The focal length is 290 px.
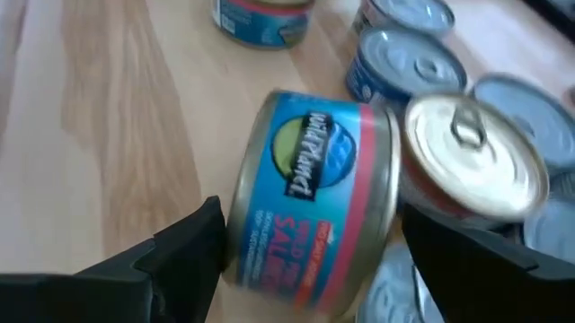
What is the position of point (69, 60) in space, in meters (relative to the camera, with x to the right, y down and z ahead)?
(-0.145, -0.067, 0.189)

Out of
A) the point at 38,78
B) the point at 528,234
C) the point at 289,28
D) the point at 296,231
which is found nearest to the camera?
the point at 296,231

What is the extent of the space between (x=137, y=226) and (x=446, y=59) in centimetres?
24.3

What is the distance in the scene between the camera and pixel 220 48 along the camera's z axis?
22.8 cm

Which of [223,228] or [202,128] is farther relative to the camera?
[202,128]

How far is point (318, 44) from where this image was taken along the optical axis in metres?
0.259

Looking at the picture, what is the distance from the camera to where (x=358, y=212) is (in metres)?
0.084

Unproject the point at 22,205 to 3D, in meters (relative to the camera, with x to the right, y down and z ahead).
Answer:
(-0.126, 0.020, 0.136)

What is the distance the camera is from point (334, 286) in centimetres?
8.8

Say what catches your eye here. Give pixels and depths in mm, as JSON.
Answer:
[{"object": "blue-labelled tin", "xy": [314, 202], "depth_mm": 84}]

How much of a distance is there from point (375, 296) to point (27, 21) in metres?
0.276

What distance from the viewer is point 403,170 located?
158mm

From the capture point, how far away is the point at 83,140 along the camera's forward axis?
0.160m

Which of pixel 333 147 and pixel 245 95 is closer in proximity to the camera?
pixel 333 147

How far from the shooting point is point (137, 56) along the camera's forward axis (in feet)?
0.669

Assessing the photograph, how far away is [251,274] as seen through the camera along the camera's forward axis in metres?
0.091

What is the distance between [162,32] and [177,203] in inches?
5.75

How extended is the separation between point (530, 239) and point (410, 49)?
0.152 m
